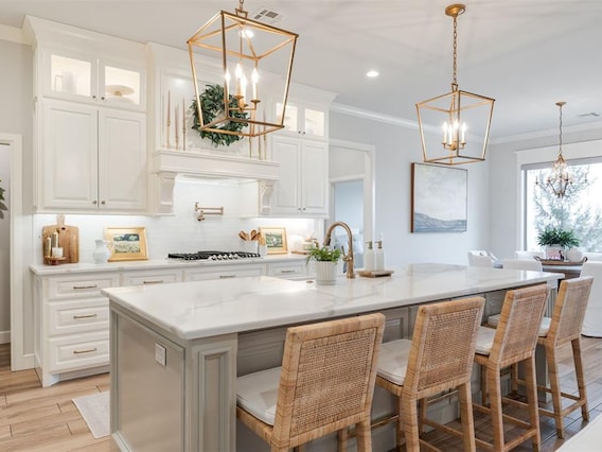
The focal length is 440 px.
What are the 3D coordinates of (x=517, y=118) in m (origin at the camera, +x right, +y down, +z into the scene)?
(3.23, -1.60, 6.51)

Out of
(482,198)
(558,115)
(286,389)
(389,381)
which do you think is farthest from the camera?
(482,198)

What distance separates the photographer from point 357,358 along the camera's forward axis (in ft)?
5.38

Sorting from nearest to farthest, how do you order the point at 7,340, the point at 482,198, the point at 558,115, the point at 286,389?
1. the point at 286,389
2. the point at 7,340
3. the point at 558,115
4. the point at 482,198

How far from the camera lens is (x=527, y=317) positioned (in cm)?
233

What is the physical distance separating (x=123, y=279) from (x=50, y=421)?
48.3 inches

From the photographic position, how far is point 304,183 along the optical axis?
525 centimetres

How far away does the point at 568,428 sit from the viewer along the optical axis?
2.75 metres

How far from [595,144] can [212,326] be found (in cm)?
716

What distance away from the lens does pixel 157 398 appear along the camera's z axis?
1.90 metres

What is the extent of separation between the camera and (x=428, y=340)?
189cm

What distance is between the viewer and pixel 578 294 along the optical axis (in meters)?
2.67

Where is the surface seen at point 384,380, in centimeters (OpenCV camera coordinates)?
(38, 70, 199)

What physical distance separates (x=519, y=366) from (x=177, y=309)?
2697mm

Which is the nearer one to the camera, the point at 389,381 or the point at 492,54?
the point at 389,381

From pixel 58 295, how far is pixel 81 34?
2180 millimetres

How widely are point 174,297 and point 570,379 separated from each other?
332 cm

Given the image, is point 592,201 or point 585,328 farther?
point 592,201

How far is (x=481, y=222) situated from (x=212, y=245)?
5283 millimetres

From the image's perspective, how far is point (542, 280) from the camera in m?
3.05

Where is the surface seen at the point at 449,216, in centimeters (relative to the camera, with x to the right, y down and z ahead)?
(250, -15, 735)

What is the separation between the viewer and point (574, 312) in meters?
2.72

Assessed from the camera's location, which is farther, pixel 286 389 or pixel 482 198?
pixel 482 198
